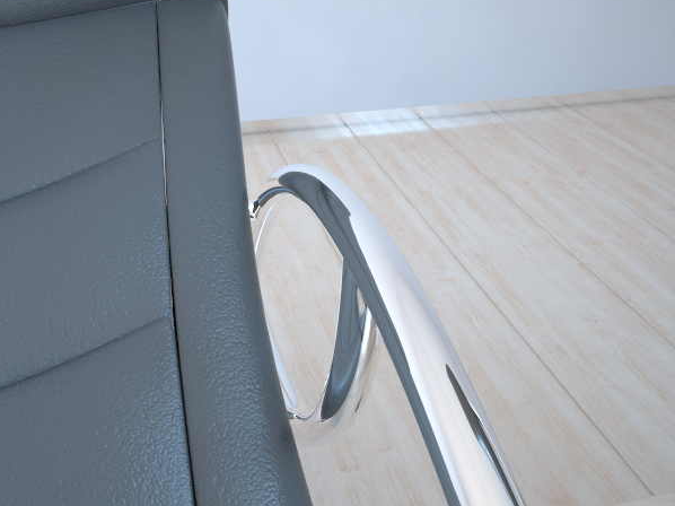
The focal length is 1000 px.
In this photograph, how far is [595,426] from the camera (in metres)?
1.62

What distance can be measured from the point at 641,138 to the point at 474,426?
106 inches

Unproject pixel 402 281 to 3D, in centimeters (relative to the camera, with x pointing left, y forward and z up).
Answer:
(-4, 56, -2)

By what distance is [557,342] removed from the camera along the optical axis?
6.12ft

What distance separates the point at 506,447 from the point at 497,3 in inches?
76.0

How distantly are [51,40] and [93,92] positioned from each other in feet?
0.38

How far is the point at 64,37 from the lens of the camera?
1075 mm

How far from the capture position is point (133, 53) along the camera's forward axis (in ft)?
3.43

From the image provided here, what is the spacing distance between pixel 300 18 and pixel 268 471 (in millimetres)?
2420

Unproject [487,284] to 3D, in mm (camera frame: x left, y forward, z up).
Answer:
(-309, 2097, -63)

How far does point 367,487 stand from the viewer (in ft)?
4.86

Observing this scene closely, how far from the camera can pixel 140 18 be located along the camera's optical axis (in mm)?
1094

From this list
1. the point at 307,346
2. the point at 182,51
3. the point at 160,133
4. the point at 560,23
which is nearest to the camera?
the point at 160,133

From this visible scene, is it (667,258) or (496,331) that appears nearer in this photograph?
(496,331)

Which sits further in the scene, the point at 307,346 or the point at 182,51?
the point at 307,346

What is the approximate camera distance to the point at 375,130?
3.13 m

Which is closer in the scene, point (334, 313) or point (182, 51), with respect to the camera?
point (182, 51)

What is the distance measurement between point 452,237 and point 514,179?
0.45 meters

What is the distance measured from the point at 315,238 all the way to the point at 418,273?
0.30 metres

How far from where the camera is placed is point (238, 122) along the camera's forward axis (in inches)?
39.2

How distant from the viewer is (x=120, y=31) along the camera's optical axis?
108cm

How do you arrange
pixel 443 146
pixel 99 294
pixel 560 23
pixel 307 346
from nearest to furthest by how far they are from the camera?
pixel 99 294 → pixel 307 346 → pixel 443 146 → pixel 560 23

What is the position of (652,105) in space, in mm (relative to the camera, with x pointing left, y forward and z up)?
(-1037, 3314, 486)
